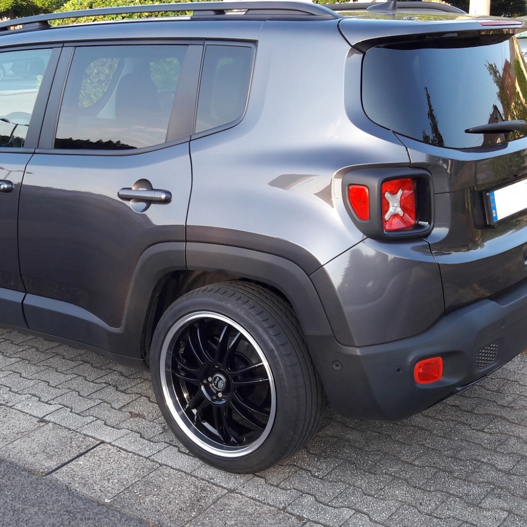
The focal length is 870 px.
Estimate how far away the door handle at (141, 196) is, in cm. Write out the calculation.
Edges: (117, 194), (171, 197)
True span ~ 19.4 cm
Apparent span = sqrt((171 - 117)**2 + (197 - 194)**2) = 54 px
Depth = focal length * true span / apparent span = 870 * 19.4 / 54 = 312.6 cm
